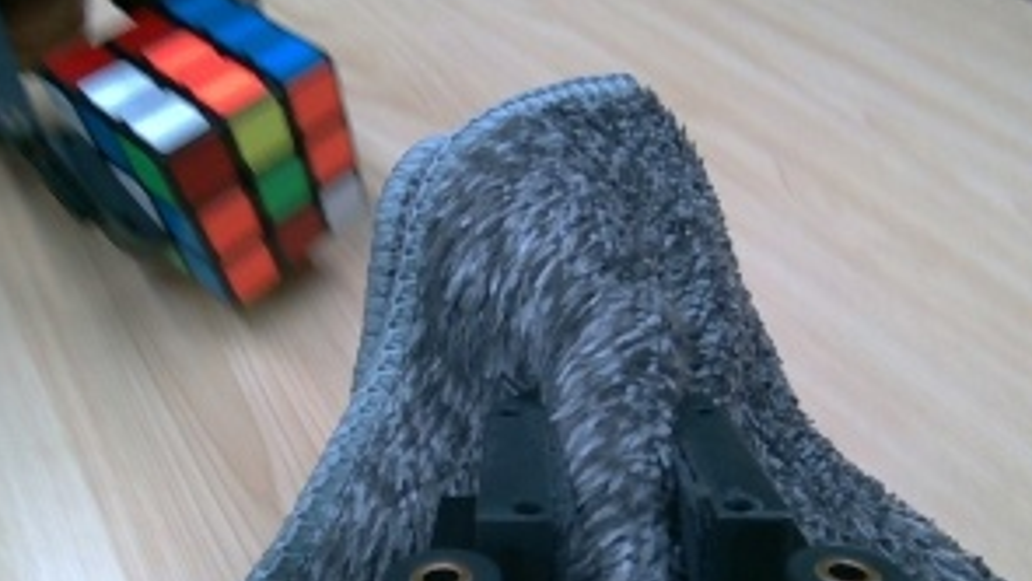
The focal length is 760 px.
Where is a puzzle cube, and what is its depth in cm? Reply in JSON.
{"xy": [201, 99], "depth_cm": 19.2}
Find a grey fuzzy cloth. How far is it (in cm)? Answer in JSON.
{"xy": [557, 285], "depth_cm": 10.6}
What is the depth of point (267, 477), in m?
0.210
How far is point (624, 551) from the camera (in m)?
0.081
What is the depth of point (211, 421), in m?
0.221
